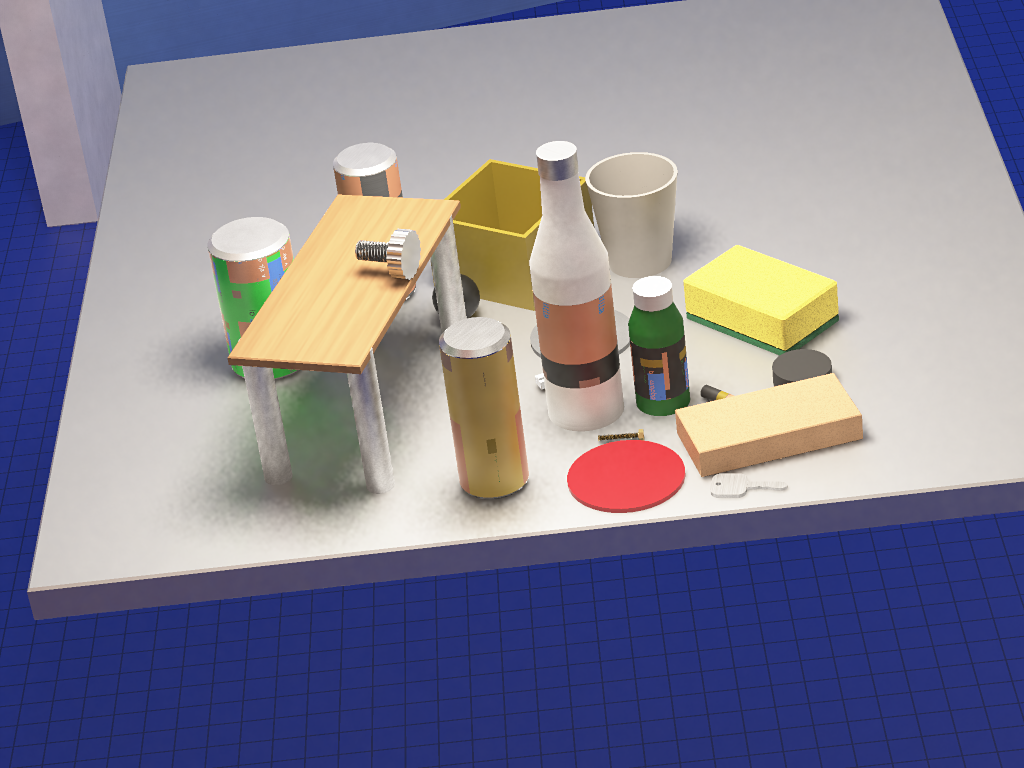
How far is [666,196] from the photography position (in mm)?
2229

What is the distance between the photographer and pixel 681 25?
2664mm

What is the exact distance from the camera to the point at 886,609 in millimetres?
3327

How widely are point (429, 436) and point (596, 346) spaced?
0.16 metres

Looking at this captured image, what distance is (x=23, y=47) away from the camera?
4213 mm

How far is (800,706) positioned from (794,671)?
0.07m

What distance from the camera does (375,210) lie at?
2.16 metres

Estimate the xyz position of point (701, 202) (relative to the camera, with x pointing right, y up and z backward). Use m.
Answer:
(0.167, 0.160, -2.365)

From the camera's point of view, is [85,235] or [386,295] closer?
[386,295]

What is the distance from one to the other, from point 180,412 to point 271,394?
0.551 ft

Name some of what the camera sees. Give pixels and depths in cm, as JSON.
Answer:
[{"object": "coaster", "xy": [626, 476], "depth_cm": 202.3}]

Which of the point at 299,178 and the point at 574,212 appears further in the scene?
the point at 299,178

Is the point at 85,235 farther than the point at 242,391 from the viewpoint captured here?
Yes

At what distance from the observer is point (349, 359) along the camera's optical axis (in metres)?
1.98

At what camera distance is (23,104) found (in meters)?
4.27

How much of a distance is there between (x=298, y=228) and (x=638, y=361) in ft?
1.50

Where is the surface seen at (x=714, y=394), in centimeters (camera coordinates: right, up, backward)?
(15.8, -0.8, -209.3)

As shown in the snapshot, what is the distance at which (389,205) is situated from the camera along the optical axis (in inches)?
85.15
